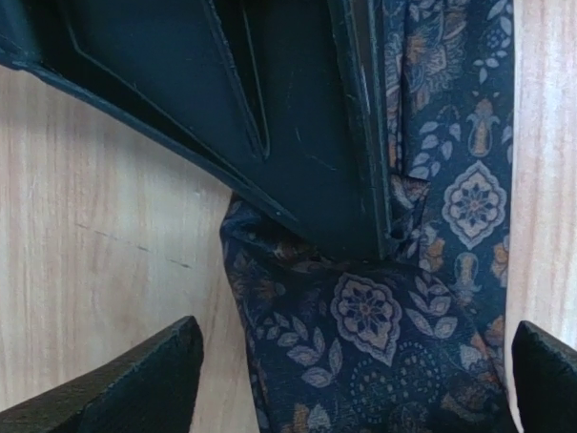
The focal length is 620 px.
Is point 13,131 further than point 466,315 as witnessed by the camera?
Yes

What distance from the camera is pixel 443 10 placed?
157mm

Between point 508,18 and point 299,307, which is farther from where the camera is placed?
point 508,18

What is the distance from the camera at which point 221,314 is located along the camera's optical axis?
6.60 inches

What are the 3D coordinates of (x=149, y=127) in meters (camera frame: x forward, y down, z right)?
(0.125, -0.017, -0.026)

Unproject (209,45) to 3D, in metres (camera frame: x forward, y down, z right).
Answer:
(0.116, -0.031, -0.014)

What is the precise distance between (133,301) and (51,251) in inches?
0.99

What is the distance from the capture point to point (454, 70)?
155 mm

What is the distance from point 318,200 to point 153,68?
0.041 m

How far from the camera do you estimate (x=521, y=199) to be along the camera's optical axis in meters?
0.159

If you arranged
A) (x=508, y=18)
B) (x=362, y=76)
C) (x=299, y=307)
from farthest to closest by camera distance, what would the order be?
(x=508, y=18) > (x=299, y=307) > (x=362, y=76)

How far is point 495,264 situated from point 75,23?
110 mm

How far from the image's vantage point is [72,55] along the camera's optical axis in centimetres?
12.1

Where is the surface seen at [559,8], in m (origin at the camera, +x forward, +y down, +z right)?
(0.156, -0.054, 0.070)

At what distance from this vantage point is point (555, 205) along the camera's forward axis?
15.8 cm

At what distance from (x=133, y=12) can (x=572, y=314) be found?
0.128 metres

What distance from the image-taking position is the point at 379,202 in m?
0.131

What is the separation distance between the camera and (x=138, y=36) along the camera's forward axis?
118 mm

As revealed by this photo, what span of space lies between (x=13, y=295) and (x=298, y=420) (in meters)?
0.092

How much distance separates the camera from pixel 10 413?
9.4 centimetres

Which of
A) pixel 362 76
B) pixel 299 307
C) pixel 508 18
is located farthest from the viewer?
pixel 508 18

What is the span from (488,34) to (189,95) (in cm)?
7.9
